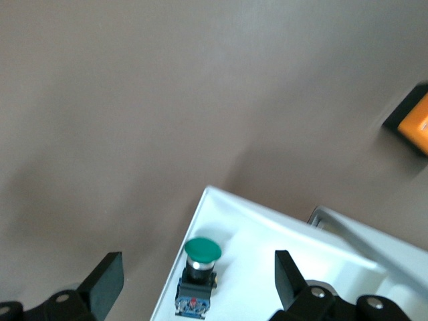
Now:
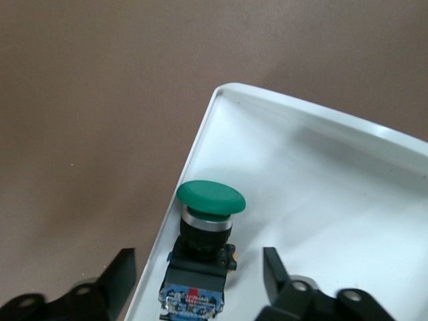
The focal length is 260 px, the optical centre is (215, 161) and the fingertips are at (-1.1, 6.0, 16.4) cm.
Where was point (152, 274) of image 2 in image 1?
[169, 290]
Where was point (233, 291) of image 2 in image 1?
[215, 298]
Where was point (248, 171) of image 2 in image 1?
[224, 230]
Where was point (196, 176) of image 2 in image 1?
[194, 235]
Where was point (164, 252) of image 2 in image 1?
[176, 279]
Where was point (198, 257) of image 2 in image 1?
[196, 282]
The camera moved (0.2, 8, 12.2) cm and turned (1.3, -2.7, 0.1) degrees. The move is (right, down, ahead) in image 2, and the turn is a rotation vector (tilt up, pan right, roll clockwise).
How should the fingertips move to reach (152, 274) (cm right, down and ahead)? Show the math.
In image 1: (169, 290)
Lens distortion: small
Corrected for the turn = (169, 290) rotated by (-1.3, 2.7, -0.1) degrees = (181, 297)
Parallax in x = 181 - 152 = 29 px
Pixels from centre = 181 - 215 = -34 px
Depth = (focal length * move right - pixels from centre * move ahead) / parallax = (260 * 0.2 - (-34) * 12.2) / 29 = (52 - (-414.8)) / 29 = 466.8 / 29 = 16.1 cm
Right of the camera = (x - centre x) * depth / focal length = (152 - 215) * 16.1 / 260 = -3.9 cm
Down from the camera = (y - centre y) * depth / focal length = (274 - 161) * 16.1 / 260 = 7.0 cm
Offset = (right, down, depth) - fingertips = (-3.9, 7.0, 16.1) - (-1.1, 6.0, 16.4) = (-2.8, 1.0, -0.3) cm
Between the fingers? maybe
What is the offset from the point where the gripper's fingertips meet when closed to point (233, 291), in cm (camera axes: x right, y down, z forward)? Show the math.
In image 1: (215, 298)
Lens distortion: small, but the point shifts too little to triangulate reliably
Estimated depth ~ 17.9 cm
Right of the camera = (x - centre x) * depth / focal length = (233 - 215) * 17.9 / 260 = 1.2 cm
Down from the camera = (y - centre y) * depth / focal length = (291 - 161) * 17.9 / 260 = 8.9 cm
Offset = (right, down, depth) - fingertips = (1.2, 8.9, 17.9) - (-1.1, 6.0, 16.4) = (2.3, 2.9, 1.5) cm
Between the fingers? no
